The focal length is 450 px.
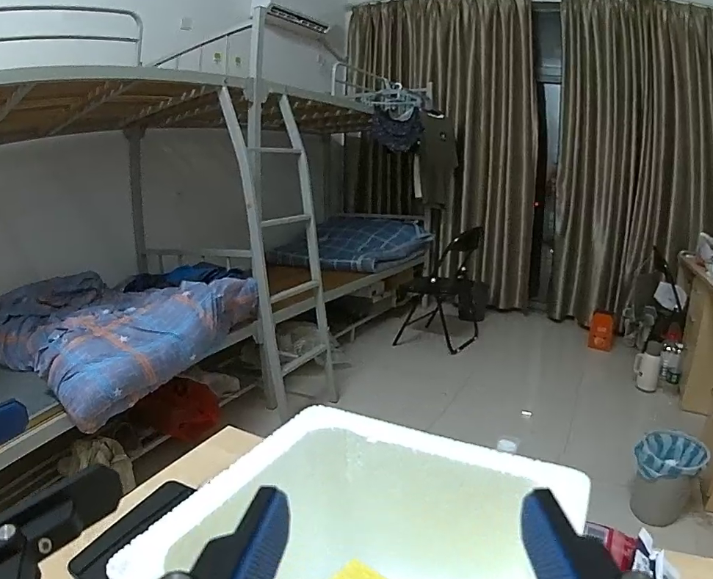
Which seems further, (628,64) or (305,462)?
(628,64)

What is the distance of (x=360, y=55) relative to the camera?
3707 millimetres

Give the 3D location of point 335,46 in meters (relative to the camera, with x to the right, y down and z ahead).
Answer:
(-0.241, -2.223, 3.664)

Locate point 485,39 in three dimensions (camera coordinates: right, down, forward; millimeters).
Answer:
(936, -2048, 3107)

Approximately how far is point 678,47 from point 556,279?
2174 mm

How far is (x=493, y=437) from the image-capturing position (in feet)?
5.83

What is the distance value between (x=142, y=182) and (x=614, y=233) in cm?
313.2

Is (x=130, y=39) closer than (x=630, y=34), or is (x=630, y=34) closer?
(x=130, y=39)

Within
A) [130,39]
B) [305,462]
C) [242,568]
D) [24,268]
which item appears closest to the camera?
[242,568]

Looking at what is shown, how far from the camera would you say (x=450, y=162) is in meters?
3.38

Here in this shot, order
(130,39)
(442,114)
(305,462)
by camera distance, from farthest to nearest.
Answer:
(442,114) > (130,39) > (305,462)

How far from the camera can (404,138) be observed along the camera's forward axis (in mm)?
2690

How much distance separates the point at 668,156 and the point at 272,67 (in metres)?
2.96

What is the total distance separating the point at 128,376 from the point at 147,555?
1.20m

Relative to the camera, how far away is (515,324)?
3214 millimetres

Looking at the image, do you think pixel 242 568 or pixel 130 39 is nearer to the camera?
pixel 242 568

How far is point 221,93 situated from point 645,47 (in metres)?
2.94

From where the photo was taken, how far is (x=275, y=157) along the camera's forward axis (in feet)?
10.78

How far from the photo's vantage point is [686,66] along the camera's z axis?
2.34 meters

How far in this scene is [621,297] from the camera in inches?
114.51

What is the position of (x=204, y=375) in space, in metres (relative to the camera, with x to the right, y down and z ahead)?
(-0.734, 0.386, 2.049)

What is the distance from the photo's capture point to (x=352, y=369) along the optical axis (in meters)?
2.51

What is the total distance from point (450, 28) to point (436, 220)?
1682mm
